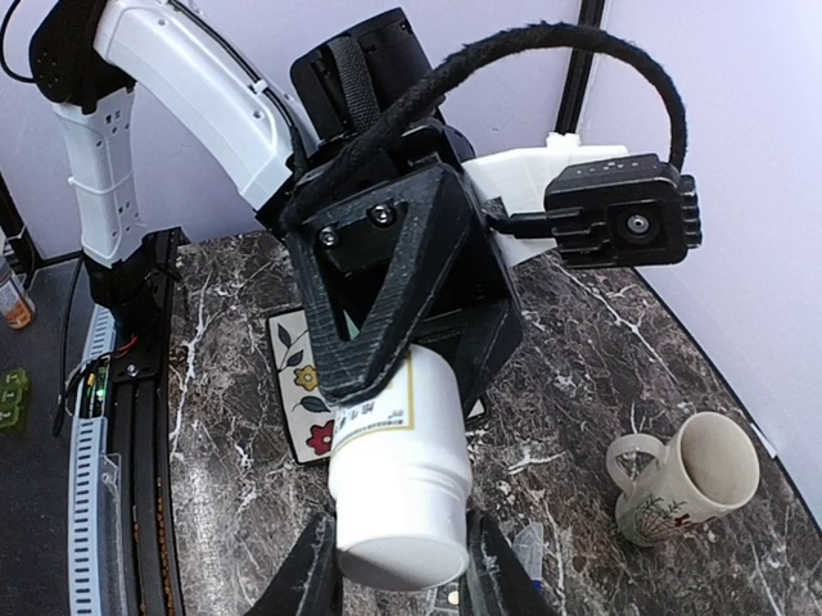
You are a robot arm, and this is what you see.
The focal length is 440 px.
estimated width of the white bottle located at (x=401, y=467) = 3.2 centimeters.
